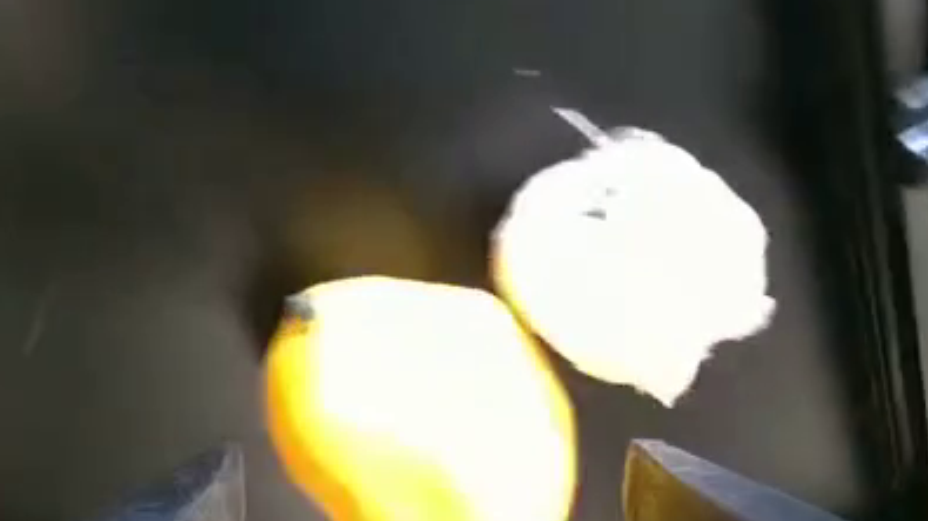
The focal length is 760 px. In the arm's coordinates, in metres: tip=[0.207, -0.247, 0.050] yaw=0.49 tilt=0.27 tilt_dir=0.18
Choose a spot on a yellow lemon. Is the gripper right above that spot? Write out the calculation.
Yellow lemon: at (421, 421)
Where the gripper would land: (396, 387)
Error right in the image ≈ 0.004 m
Error up in the image ≈ -0.007 m
Image right, in the arm's axes = (cos(yaw), sin(yaw)) = (cos(0.49), sin(0.49)) = (0.882, 0.471)
Image up, in the arm's axes = (-sin(yaw), cos(yaw)) = (-0.471, 0.882)
Move = error right · image right + error up · image up = 0.004 · (0.882, 0.471) + (-0.007) · (-0.471, 0.882) = (0.007, -0.004) m
Goal = tip + move = (0.207, -0.247) + (0.007, -0.004) = (0.214, -0.251) m
Distance to move = √(0.007² + (-0.004)²) = 0.008 m
Lined up (within 0.02 m)? 0.008 < 0.02, so yes
